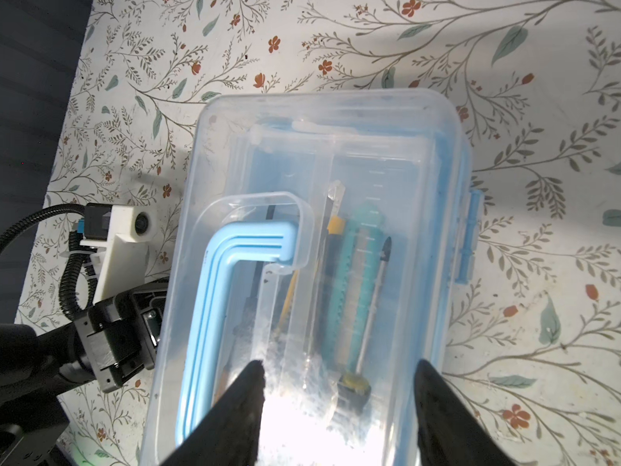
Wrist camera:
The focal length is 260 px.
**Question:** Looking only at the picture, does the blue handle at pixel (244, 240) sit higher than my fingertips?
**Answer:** Yes.

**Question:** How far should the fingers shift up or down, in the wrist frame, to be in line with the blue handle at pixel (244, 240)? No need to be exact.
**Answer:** 2 cm up in the tool frame.

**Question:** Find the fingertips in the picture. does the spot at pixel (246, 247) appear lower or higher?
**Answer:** In the picture, the spot at pixel (246, 247) appears higher than the fingertips.

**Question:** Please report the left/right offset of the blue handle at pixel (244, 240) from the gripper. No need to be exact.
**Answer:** For the blue handle at pixel (244, 240): 5 cm left.

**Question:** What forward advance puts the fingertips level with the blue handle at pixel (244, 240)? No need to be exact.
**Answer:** Around 5 cm to go.

